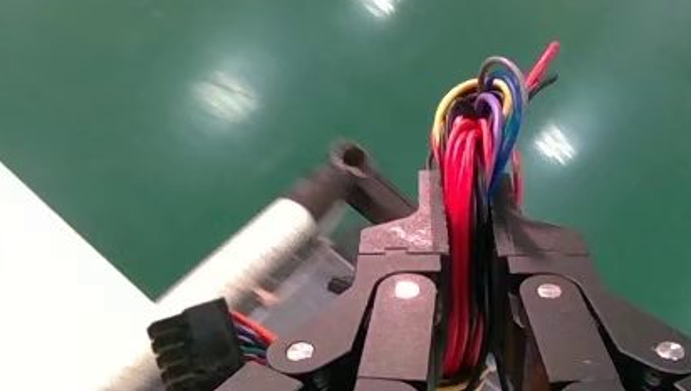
> What's the depth to the surface at [15, 363]?
Around 0.60 meters.
> How far is the surface at [181, 271] located from the surface at [15, 363]?
My estimate is 0.88 meters.
> how much deeper in the frame is the surface at [524, 27] than the surface at [2, 7]
Roughly 0.72 meters farther from the camera.
